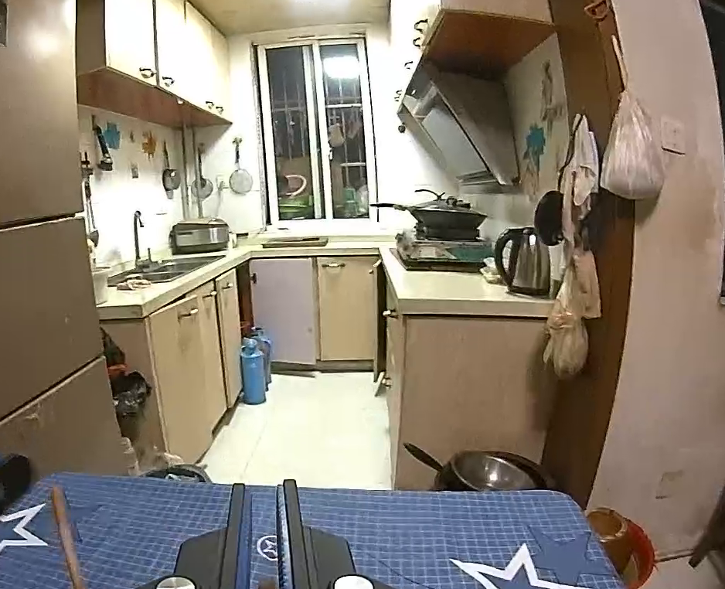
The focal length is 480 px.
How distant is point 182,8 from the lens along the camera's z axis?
6.805 ft

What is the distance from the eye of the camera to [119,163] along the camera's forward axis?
2.22 m

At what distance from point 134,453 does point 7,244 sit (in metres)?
1.01

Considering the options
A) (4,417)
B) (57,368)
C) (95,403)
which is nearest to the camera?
(4,417)

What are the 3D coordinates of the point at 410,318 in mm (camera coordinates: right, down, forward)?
(139, 66, 1384)

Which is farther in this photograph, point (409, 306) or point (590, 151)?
point (409, 306)

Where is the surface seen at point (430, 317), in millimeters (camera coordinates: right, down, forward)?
(200, 62, 1381)

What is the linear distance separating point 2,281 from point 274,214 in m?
2.70

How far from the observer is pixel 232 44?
2942 millimetres

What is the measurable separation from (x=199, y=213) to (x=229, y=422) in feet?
5.10

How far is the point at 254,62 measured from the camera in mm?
3012

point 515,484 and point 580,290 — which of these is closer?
point 580,290

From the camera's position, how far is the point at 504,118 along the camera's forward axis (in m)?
1.87

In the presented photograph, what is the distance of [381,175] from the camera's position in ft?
10.74

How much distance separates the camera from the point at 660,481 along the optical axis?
1.19 metres

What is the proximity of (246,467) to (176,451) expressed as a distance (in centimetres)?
37.4

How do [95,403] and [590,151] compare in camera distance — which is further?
[590,151]

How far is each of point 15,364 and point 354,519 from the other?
26.72 inches

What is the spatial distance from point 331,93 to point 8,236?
2.83 meters

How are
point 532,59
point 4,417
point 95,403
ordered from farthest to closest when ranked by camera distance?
point 532,59 → point 95,403 → point 4,417

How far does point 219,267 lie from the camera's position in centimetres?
222.2

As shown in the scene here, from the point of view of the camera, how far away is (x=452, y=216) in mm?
1948

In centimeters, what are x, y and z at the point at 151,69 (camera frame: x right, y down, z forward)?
(-84.3, -102.0, 176.5)
